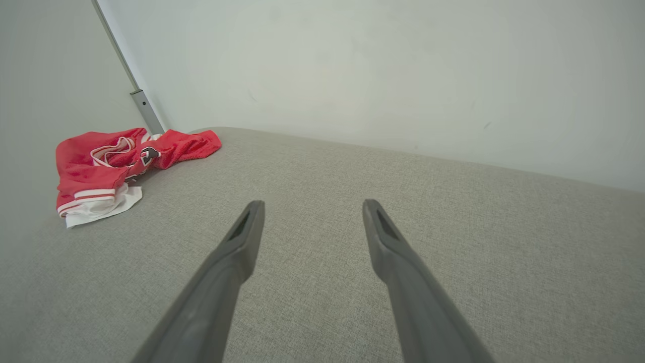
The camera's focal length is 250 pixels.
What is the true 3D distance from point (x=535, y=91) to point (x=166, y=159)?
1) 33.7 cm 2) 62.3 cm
2
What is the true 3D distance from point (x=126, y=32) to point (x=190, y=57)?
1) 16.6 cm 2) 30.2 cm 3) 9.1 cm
2
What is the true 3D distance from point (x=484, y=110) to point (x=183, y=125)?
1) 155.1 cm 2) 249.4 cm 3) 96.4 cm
3
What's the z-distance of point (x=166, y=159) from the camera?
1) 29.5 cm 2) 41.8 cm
2
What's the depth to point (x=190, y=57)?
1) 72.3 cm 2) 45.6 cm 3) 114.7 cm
1
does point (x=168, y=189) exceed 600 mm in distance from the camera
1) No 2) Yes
1
